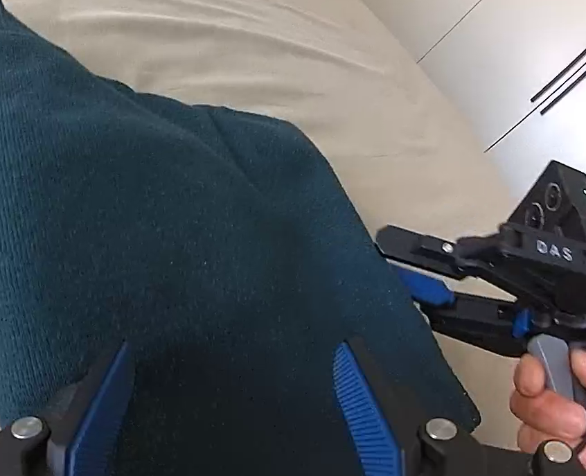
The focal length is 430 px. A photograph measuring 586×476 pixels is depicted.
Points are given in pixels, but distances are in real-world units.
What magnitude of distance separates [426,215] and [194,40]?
0.252 metres

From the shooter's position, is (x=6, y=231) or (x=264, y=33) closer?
(x=6, y=231)

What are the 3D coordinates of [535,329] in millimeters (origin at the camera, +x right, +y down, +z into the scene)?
(132, 48, 199)

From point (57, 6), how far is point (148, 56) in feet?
0.251

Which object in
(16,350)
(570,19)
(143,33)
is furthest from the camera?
(570,19)

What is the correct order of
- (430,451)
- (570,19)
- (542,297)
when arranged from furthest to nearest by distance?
(570,19), (542,297), (430,451)

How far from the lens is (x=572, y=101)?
1.070 metres

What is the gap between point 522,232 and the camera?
0.555 feet

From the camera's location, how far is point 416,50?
1.364 m

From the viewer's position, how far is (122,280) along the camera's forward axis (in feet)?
0.416

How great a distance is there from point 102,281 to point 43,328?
0.024 meters

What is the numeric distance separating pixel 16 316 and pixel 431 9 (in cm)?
156.4

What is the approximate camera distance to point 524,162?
3.978ft

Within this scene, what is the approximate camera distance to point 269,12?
436 millimetres

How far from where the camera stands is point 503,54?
117.8 centimetres

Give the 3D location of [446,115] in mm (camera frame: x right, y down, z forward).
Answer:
(269, -207, 682)

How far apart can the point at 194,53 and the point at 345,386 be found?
0.267 m

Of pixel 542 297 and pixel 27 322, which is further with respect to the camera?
pixel 542 297

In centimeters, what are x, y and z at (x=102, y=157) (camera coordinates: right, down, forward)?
(-6.9, -2.9, 14.2)

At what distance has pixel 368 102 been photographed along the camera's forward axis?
44.8 centimetres

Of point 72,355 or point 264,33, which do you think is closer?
point 72,355

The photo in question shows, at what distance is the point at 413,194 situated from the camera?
0.390 m

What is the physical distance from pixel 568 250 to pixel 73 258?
19.9cm
